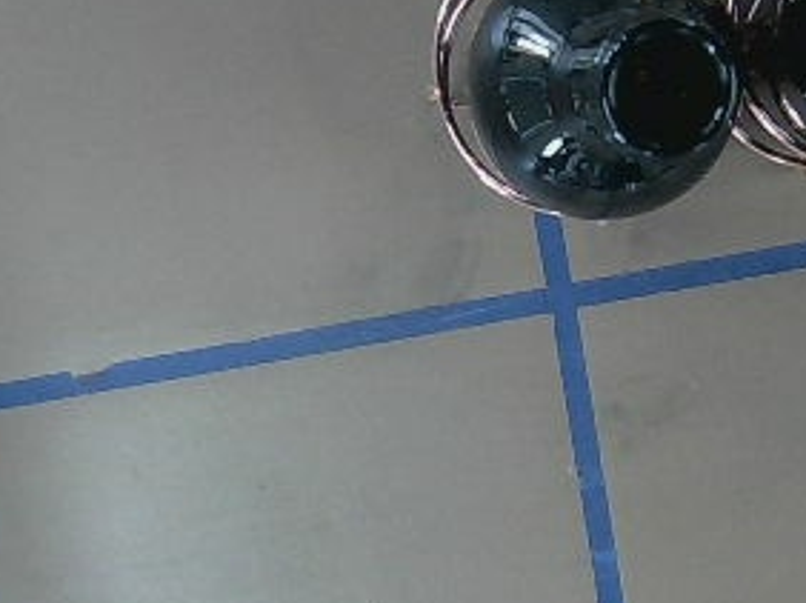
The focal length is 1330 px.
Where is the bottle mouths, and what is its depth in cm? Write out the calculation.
Position in the image: (630, 84)
Endpoints: (668, 18), (668, 155)
Apparent size = 155 - 18 = 137 px
Physical size: about 2.5 cm
Depth = focal length * physical size / apparent size = 1330 * 2.5 / 137 = 24.3 cm
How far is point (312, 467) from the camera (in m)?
0.515
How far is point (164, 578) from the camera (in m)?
0.520
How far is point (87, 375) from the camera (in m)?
0.509
